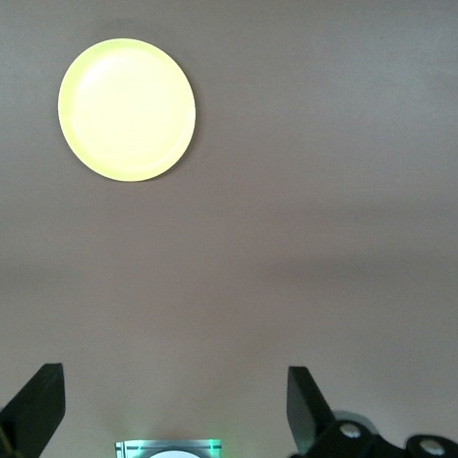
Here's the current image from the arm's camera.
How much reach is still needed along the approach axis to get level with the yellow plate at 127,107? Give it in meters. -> That'd be 0.386 m.
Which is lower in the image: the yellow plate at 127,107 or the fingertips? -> The fingertips are lower in the image.
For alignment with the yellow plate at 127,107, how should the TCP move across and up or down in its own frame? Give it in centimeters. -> You'd move 9.3 cm to the left and 19.6 cm up.
